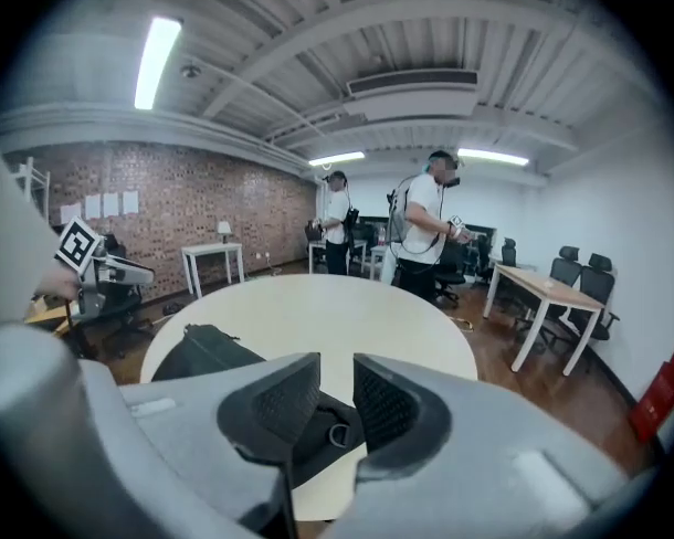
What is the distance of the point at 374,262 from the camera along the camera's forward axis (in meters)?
2.36

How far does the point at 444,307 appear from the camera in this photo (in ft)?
7.08

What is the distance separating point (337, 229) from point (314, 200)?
359.0 centimetres

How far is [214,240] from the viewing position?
2574 millimetres

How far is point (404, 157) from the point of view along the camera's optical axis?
327.5 cm

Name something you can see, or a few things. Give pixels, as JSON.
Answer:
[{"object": "bag", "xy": [200, 349]}, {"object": "small ring", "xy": [337, 436]}]

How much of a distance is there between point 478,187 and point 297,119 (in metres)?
4.00

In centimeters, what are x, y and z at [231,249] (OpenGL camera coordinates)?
(-166.2, 32.5, -235.3)

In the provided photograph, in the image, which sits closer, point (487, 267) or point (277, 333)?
point (277, 333)

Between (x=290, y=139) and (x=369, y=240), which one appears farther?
(x=369, y=240)

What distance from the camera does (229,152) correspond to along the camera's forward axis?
2343 mm

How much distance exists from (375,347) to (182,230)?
10.273ft

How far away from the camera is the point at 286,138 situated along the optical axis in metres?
2.72

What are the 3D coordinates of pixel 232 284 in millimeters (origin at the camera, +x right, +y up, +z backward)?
(-1949, -277, -2797)

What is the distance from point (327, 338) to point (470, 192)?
4452 millimetres

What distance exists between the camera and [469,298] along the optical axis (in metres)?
2.43

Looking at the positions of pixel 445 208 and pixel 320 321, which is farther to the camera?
pixel 445 208

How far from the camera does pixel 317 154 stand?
12.975 ft
